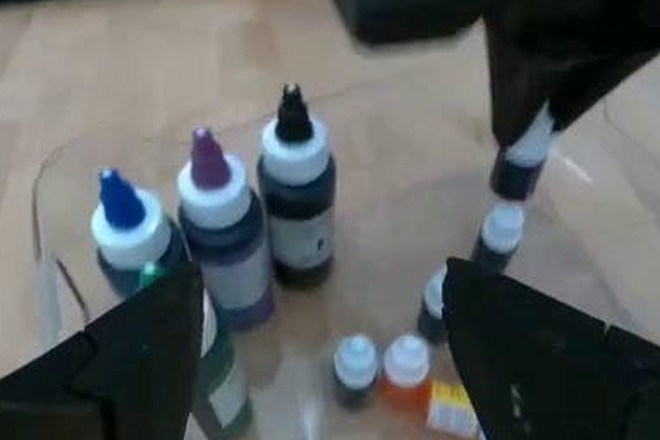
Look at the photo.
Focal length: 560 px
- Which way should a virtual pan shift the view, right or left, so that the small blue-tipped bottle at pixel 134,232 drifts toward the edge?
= right
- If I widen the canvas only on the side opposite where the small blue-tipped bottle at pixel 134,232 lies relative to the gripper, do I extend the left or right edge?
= right
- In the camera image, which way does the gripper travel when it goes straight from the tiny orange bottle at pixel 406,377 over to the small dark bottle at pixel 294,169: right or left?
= left
